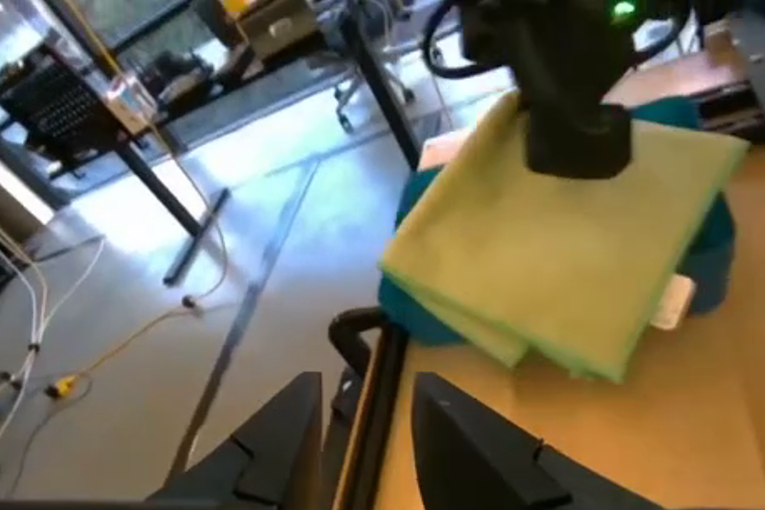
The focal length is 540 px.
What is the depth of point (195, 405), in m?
2.03
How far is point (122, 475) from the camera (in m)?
1.99
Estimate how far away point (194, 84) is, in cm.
194.5
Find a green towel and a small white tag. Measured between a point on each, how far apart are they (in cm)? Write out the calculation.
Green towel: at (534, 255), depth ≈ 36.8 cm
Small white tag: at (677, 295), depth ≈ 33.7 cm
Gap across the image ≈ 8.4 cm
Depth gap = 36.8 − 33.7 = 3.1 cm
Straight-line distance = √(gap across the image² + depth gap²) = √(8.4² + 3.1²) = 9.0 cm
